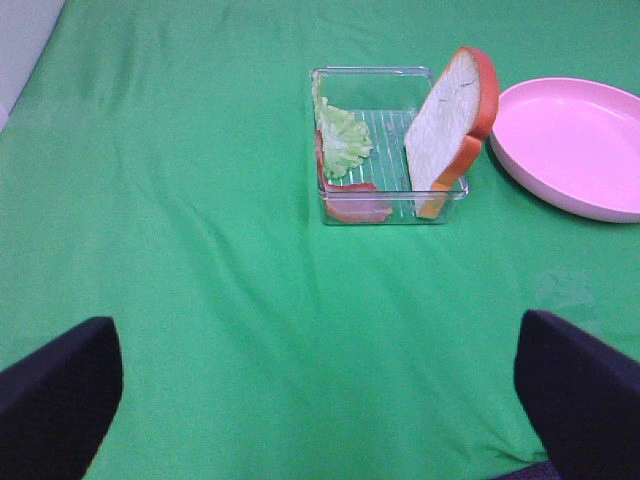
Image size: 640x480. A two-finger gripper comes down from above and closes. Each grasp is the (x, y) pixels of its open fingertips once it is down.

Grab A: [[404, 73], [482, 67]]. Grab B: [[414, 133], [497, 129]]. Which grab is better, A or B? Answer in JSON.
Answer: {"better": "A", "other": "off_balance"}

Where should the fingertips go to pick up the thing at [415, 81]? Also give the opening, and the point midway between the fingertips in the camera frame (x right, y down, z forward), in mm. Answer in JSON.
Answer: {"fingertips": [[293, 172], [341, 170]], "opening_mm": 47, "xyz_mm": [0, -46, 485]}

